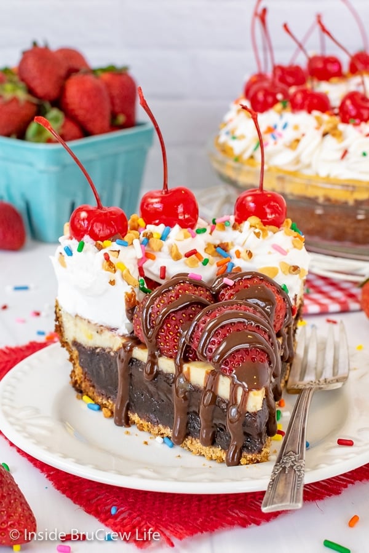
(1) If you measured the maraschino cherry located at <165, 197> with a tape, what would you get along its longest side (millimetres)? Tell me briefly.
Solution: Maybe 57 mm.
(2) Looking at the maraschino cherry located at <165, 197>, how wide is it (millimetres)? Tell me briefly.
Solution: About 19 mm.
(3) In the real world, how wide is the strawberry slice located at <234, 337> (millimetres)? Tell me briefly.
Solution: Maybe 31 mm.
